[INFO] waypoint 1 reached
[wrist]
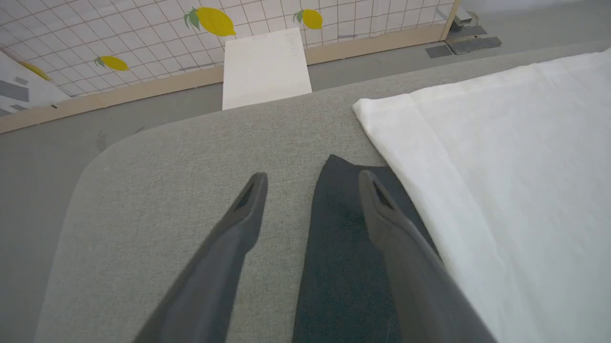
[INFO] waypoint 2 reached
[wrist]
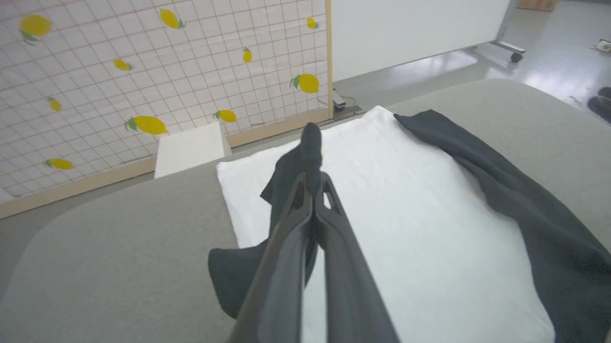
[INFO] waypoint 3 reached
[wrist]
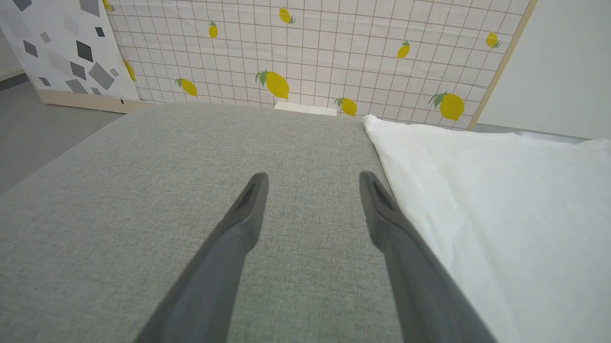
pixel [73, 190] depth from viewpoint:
204 mm
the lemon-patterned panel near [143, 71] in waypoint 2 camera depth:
699 mm
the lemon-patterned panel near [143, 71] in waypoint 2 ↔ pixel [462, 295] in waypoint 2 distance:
902 mm
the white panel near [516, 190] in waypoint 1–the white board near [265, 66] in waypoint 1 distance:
579 mm
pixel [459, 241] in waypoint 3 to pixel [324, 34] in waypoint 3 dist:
696 mm
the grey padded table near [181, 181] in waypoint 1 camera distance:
242 mm
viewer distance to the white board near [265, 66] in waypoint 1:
613 mm
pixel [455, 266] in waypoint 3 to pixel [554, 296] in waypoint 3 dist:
62 mm
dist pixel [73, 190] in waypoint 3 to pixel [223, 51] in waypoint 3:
701 mm
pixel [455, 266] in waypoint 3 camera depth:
150 mm
